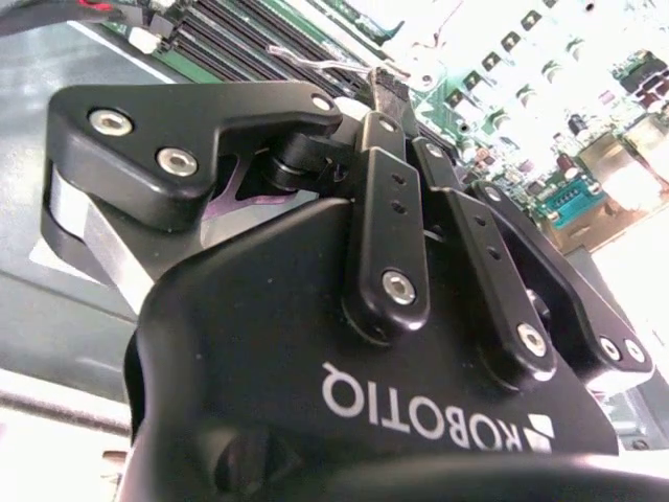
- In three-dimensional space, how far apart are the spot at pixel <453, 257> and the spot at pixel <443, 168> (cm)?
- It's about 4 centimetres.
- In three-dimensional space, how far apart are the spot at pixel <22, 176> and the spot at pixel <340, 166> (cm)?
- It's about 9 centimetres.
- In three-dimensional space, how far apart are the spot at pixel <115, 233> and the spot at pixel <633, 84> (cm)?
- It's about 21 centimetres.
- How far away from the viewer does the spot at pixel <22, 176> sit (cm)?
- Roughly 11 centimetres from the viewpoint.
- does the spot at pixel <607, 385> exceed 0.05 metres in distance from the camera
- yes
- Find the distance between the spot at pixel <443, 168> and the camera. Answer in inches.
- That's 4 inches.
